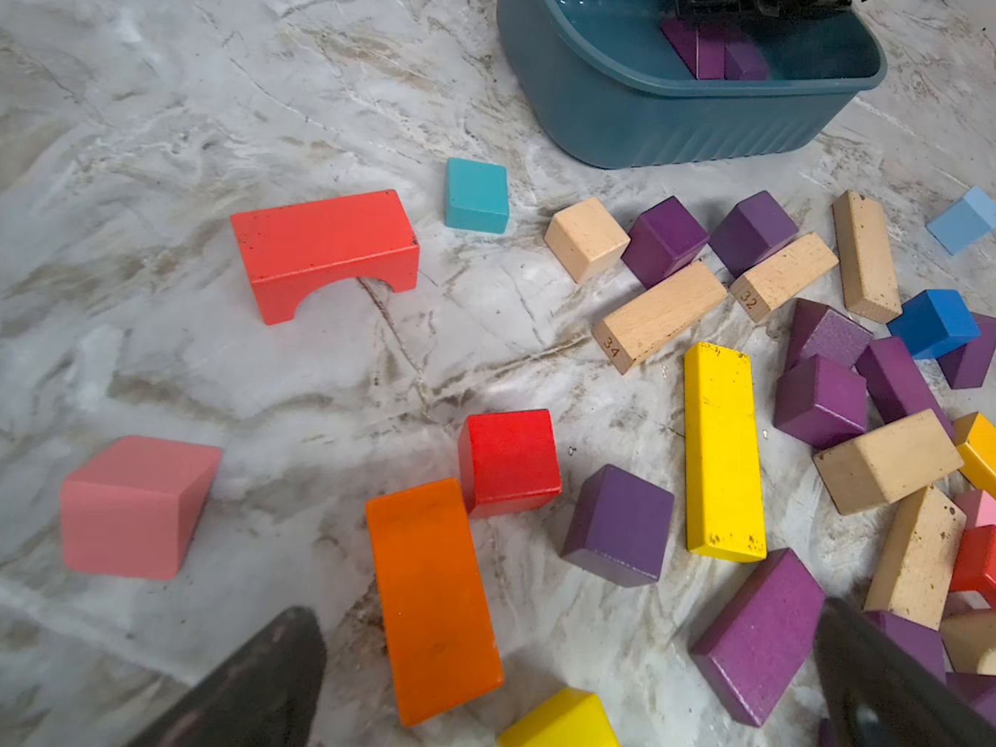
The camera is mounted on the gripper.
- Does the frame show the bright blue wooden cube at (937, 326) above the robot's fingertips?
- yes
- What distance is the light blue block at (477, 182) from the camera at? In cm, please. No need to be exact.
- 23 centimetres
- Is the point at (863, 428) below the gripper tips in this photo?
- no
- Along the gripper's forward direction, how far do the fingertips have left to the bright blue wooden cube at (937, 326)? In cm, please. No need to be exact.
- 19 centimetres
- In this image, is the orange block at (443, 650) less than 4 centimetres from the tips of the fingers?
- no
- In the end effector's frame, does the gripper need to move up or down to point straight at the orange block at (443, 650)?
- down
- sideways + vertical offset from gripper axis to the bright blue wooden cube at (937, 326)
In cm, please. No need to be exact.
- right by 21 centimetres, then down by 3 centimetres
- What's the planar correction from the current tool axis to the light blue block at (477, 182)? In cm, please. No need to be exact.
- left by 4 centimetres, then up by 5 centimetres
